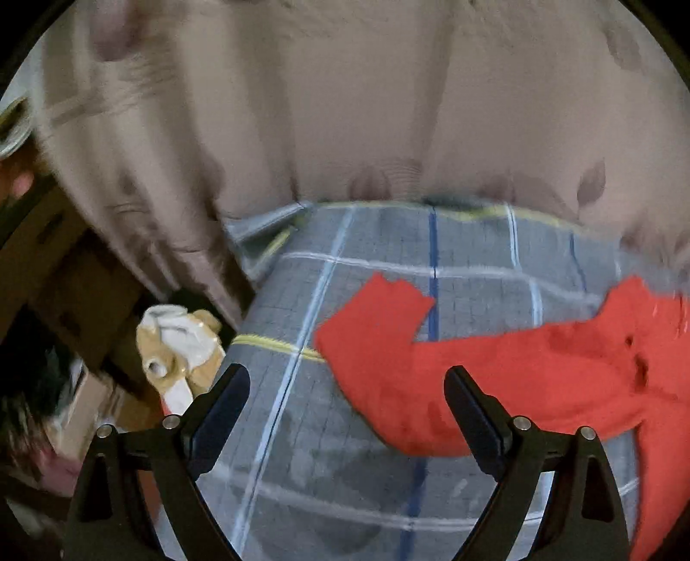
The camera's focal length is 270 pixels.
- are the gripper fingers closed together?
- no, they're apart
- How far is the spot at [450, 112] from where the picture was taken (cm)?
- 22.0cm.
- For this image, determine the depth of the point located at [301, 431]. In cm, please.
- 16.6cm.
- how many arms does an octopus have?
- An octopus has eight arms.
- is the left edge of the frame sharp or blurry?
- blurry
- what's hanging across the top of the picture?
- a pale patterned curtain
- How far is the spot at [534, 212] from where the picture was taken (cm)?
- 28.2cm.
